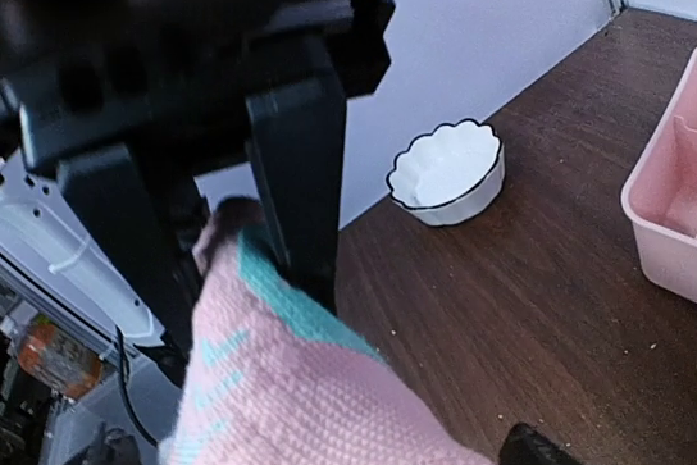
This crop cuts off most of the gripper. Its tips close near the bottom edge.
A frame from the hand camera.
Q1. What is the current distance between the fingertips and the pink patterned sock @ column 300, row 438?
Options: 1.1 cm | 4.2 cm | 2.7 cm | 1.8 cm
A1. 4.2 cm

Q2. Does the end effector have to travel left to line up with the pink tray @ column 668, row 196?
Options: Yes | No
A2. No

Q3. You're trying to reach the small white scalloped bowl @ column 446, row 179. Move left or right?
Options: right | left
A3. right

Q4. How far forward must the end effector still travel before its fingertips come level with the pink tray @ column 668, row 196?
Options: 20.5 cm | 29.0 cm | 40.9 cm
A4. 20.5 cm

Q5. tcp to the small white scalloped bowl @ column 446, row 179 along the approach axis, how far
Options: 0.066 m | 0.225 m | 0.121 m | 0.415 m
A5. 0.415 m

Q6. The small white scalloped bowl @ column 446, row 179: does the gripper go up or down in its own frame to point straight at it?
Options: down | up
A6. down

